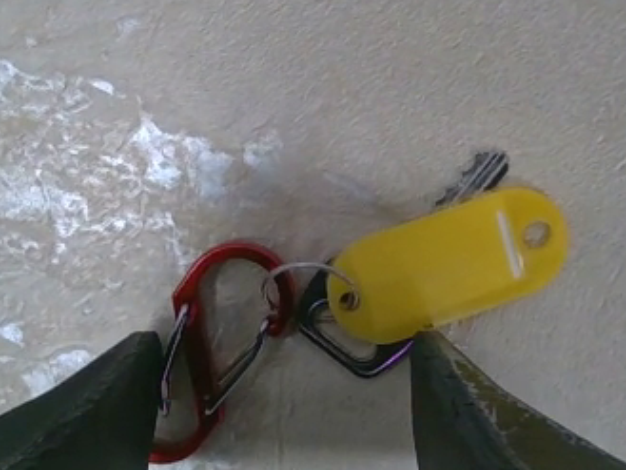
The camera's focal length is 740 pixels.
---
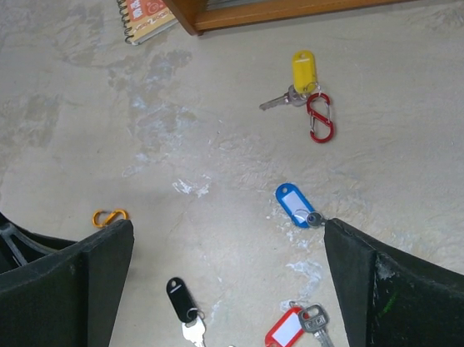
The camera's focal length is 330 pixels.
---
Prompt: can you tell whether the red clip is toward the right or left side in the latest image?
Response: right

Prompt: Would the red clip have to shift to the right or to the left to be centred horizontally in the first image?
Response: right

